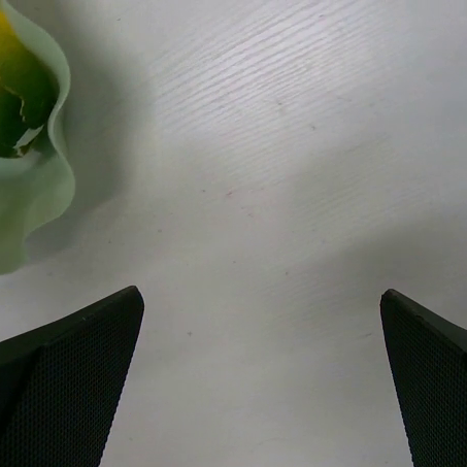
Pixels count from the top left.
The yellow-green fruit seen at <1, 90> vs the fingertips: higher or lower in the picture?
Higher.
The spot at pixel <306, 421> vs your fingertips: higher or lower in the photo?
Lower.
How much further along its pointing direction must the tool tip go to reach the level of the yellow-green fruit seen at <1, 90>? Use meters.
0.157 meters.
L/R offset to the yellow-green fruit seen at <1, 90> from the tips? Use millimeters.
Left: 170 millimeters.
